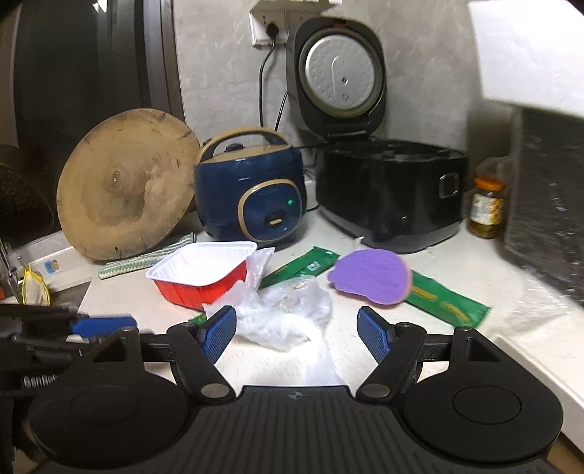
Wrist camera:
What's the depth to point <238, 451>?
3.9 cm

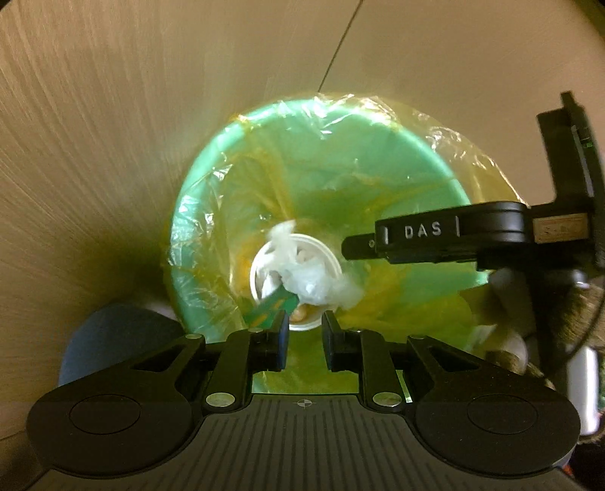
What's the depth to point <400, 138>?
28.7 cm

